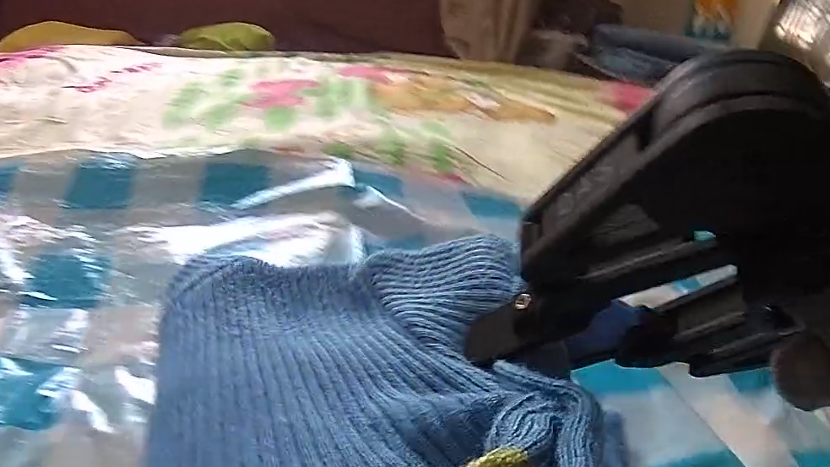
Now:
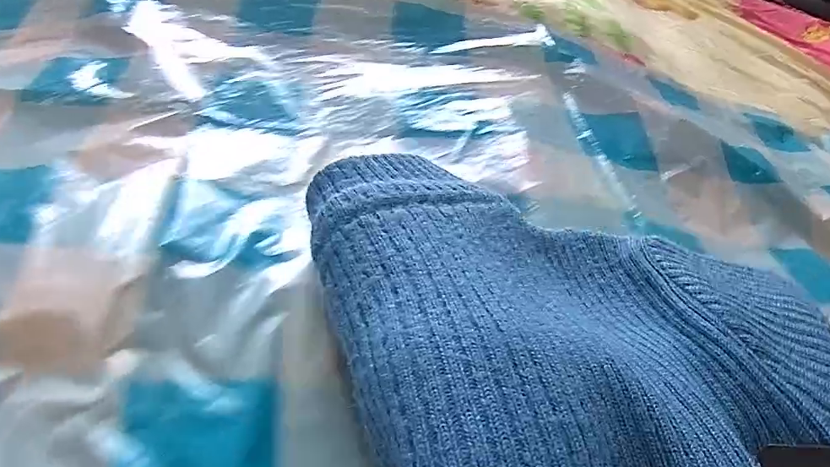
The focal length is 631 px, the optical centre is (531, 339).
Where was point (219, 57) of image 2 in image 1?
[46, 239]
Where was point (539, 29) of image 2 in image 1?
[341, 167]
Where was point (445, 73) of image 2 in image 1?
[240, 228]
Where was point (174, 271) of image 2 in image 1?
out of view
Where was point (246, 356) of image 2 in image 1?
out of view
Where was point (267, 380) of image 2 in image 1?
out of view
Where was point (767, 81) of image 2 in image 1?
hidden
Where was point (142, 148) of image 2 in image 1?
out of view
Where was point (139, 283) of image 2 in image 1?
out of view
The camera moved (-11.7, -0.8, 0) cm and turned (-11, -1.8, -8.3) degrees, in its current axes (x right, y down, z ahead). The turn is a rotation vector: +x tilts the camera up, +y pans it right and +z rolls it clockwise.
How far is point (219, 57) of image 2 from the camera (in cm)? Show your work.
Same point in image 1: (46, 239)
Lens distortion: too large to triangulate
Depth by eye: about 32.1 cm
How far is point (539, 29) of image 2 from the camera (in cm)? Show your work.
Same point in image 1: (341, 167)
Lens distortion: too large to triangulate
Depth by eye: about 46.1 cm
